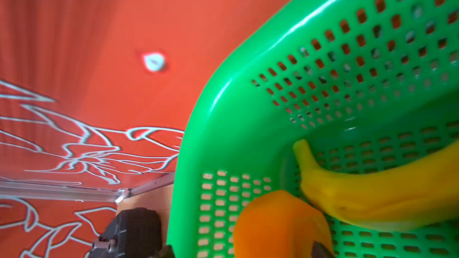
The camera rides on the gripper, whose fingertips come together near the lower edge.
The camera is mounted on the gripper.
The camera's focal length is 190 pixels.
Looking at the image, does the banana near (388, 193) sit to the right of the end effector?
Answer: yes
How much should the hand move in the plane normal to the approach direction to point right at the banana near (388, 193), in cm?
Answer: 7.9 right; 2.1 up
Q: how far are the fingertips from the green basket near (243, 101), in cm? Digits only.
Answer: 9.5
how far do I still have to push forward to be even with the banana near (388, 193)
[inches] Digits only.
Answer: 0.7
